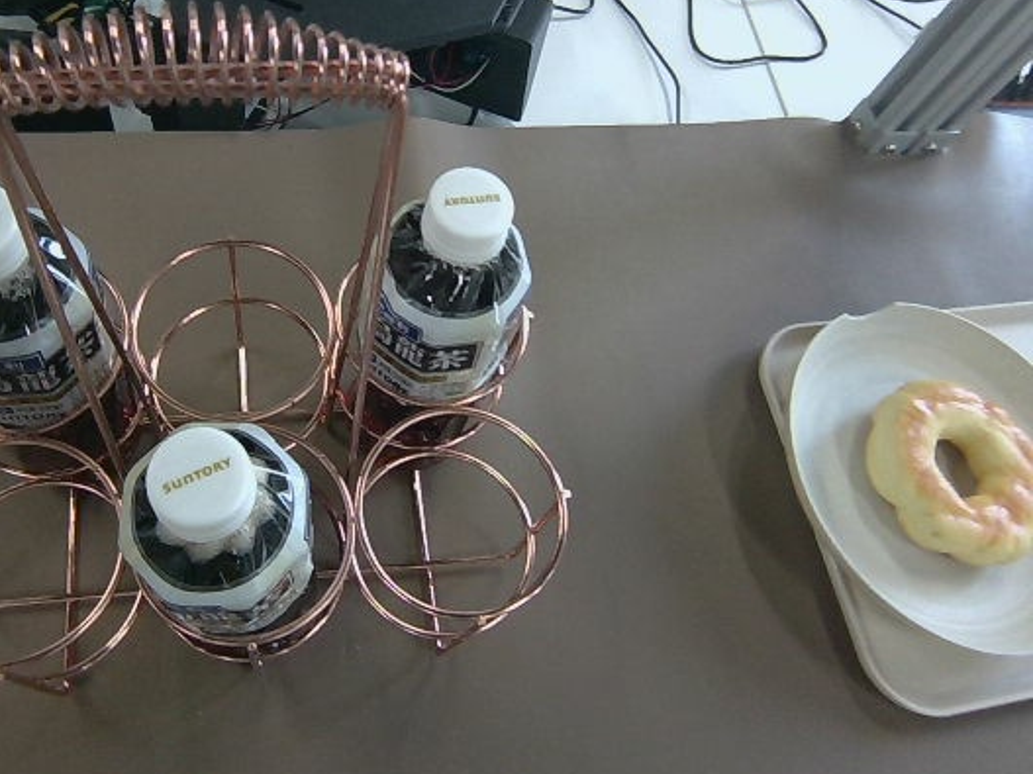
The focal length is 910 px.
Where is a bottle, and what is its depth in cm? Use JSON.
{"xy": [216, 500], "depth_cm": 26.9}
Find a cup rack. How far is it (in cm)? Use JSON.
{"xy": [116, 59], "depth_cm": 19.6}
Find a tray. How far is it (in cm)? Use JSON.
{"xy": [935, 677], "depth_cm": 49.2}
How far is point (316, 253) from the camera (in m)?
0.544
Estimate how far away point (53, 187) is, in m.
0.534
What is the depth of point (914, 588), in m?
0.502
